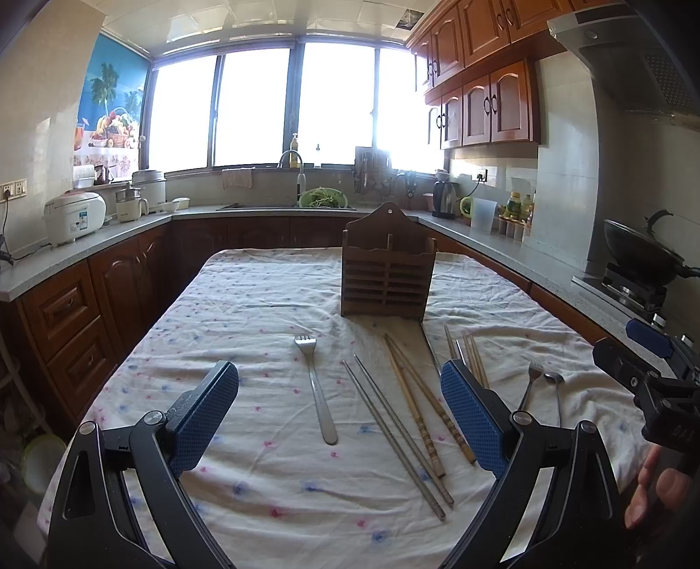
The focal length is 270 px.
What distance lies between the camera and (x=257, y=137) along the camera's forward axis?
1.869 meters

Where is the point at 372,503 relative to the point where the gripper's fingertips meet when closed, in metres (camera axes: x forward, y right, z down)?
(0.027, 0.027, 0.131)

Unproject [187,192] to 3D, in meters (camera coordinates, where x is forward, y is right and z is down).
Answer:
(1.786, -1.167, -0.739)

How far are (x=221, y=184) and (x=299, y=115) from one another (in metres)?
0.825

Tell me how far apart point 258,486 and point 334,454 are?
0.072 metres

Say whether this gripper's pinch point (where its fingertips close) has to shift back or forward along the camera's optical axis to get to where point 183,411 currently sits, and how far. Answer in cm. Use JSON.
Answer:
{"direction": "back", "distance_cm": 6.1}

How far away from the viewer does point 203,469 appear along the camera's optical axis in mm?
168

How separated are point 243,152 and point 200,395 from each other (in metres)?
2.258

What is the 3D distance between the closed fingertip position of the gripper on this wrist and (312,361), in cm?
20.9

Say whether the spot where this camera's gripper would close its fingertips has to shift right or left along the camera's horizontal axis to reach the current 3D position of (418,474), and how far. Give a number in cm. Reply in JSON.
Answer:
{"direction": "right", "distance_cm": 6.9}

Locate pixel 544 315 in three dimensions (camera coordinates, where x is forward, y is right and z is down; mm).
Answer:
(452, 445, 60)

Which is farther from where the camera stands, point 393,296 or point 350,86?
point 350,86

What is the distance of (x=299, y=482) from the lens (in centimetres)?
17.4

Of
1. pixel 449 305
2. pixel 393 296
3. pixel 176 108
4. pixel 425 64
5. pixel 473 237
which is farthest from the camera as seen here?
pixel 176 108

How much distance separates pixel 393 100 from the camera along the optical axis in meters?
1.830

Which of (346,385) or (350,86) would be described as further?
(350,86)

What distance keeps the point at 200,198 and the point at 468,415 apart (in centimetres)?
216.7

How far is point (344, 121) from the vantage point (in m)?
1.878

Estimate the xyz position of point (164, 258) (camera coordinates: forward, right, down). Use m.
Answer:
(1.286, -0.964, -0.163)

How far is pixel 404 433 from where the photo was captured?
0.740 feet

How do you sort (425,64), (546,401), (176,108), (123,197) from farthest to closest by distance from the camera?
(176,108) > (425,64) > (123,197) > (546,401)

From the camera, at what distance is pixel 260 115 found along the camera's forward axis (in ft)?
5.915

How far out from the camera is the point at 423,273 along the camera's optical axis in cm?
41.3

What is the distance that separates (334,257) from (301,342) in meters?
0.405

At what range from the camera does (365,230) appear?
0.455 metres

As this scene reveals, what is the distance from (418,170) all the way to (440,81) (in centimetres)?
85.5

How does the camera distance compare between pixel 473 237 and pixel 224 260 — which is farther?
pixel 473 237
